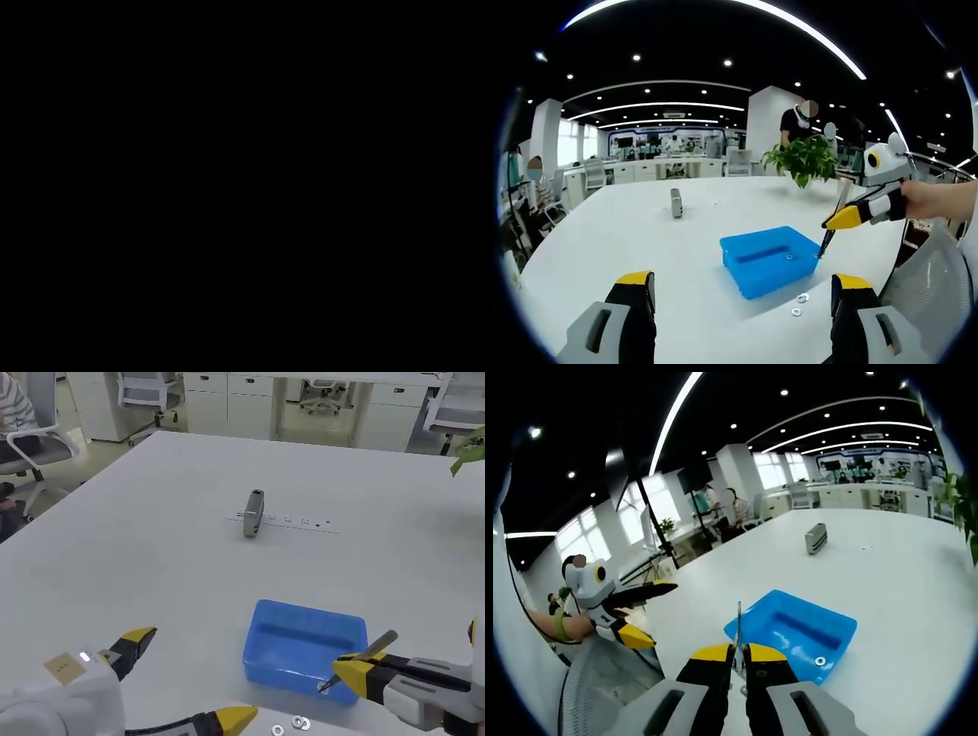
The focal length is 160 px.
Camera-to-spot at [688, 573] range in cm? Use a full sentence.
=> Measured from the camera, the spot at [688, 573] is 66.0 centimeters away.
the spot at [675, 623] further from lens than the spot at [748, 654]
Answer yes or no.
=> Yes.
The spot at [872, 601] or the spot at [678, 516]: which one is nearer the camera? Use a full sentence.
=> Checking the spot at [872, 601] against the spot at [678, 516], the one with less depth is the spot at [872, 601].
depth from camera for the spot at [800, 519]
Give it in cm. Use a full sentence.
=> The distance between the camera and the spot at [800, 519] comes out to 85.2 centimeters.
does the camera sit more than 700 centimeters from the spot at [628, 538]
Answer yes or no.
=> No.
What's the length of the vector from the spot at [628, 538] to the spot at [678, 516] in cm? Use a full sentence.
=> The distance from the spot at [628, 538] to the spot at [678, 516] is 153.8 centimeters.
How far off is the spot at [800, 519] from the spot at [872, 601] in cm? Use a full sentence.
=> The spot at [872, 601] and the spot at [800, 519] sit about 72.5 centimeters from each other.
Report the point-to-point distance between the spot at [675, 623] and the spot at [748, 654]. Give it in cm. Use a full sentence.
=> The real-world distance between the spot at [675, 623] and the spot at [748, 654] is approximately 34.4 centimeters.
